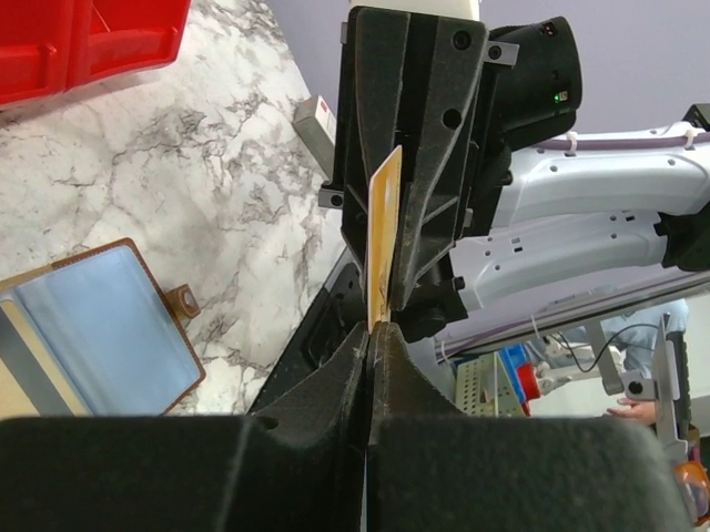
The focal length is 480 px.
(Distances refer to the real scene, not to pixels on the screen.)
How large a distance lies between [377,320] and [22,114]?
9.88 inches

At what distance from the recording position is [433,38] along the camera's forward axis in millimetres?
198

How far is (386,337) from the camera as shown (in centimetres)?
12.3

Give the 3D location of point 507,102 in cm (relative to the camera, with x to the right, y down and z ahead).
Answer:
(9.1, -9.8, 28.0)

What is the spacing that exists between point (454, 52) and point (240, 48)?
418 millimetres

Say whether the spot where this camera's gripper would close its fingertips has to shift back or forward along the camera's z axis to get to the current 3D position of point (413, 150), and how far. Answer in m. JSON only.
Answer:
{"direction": "forward", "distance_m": 0.045}

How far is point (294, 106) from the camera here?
0.634 m

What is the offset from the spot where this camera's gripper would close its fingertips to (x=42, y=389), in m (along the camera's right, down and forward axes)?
(-0.148, 0.036, 0.082)

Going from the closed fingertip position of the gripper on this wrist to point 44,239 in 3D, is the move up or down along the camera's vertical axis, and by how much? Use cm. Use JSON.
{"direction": "up", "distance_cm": 3.4}

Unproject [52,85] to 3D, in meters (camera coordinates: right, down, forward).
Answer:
(-0.153, -0.092, 0.259)

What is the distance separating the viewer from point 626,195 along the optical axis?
36.0 cm

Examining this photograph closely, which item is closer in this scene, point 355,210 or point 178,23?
point 355,210

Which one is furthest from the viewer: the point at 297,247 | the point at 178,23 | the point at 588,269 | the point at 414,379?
the point at 297,247

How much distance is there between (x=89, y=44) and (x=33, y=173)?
0.075 metres

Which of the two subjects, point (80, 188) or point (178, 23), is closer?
point (80, 188)

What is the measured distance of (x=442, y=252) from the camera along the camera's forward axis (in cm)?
22.5

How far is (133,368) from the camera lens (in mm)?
274

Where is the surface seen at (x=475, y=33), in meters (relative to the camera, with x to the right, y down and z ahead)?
(0.049, -0.095, 0.193)

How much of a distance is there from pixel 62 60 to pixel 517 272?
0.374 m

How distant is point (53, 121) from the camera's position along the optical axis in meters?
0.297

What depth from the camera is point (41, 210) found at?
0.271m

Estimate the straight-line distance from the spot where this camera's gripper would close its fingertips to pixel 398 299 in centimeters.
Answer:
2.8

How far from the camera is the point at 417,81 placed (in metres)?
0.202

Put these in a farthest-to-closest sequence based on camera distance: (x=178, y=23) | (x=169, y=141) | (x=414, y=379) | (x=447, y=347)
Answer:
(x=447, y=347) → (x=169, y=141) → (x=178, y=23) → (x=414, y=379)

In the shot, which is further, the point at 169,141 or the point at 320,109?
the point at 320,109

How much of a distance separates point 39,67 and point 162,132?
5.28 inches

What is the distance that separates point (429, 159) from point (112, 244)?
0.211 m
